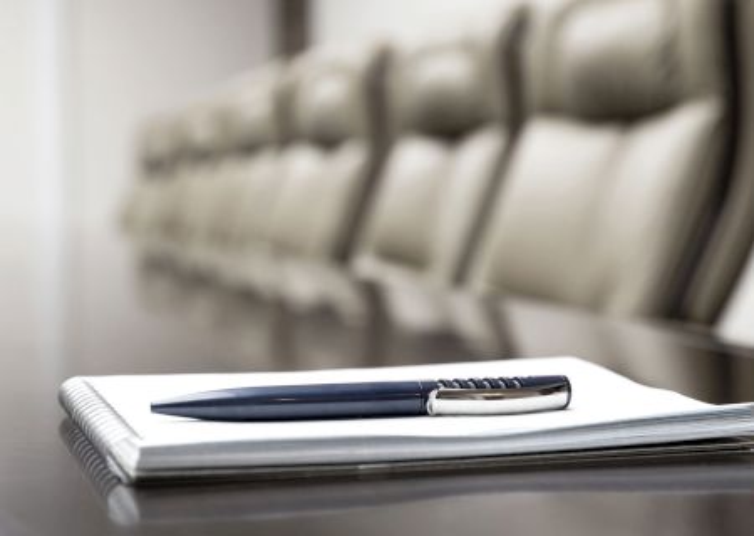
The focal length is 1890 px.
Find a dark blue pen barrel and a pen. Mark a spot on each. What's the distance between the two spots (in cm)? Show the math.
Dark blue pen barrel: pixel (317, 401), depth ≈ 60.6 cm
Pen: pixel (376, 399), depth ≈ 61.5 cm
Offset across the image ≈ 1.9 cm
Depth offset = 61.5 - 60.6 = 0.9 cm
Total distance = √(offset across the image² + depth offset²) = √(1.9² + 0.9²) = 2.1 cm
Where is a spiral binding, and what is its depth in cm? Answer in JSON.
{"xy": [92, 414], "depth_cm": 63.3}
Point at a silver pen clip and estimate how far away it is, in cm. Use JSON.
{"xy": [501, 399], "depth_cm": 62.8}
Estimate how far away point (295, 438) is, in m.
0.58
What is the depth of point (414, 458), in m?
0.59
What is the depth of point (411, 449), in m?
0.59
